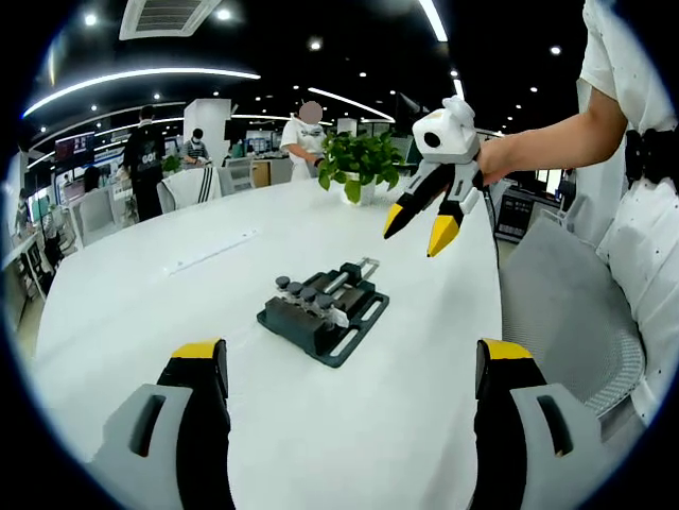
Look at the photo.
As far as I can tell, pixel [526, 311] is 10.1 inches from the camera.
The distance from the camera to pixel [483, 233] is 25.5 inches.
Along the camera's viewing axis, pixel [216, 254] is 18.0 inches out.
From the camera's viewpoint, the closer of pixel [245, 414] and pixel [341, 188] is pixel [245, 414].
Relative to the camera, pixel [462, 254] sits at a depth of 19.6 inches.
The vector from pixel [526, 311] to pixel [341, 188] has a length of 43.2 inches.
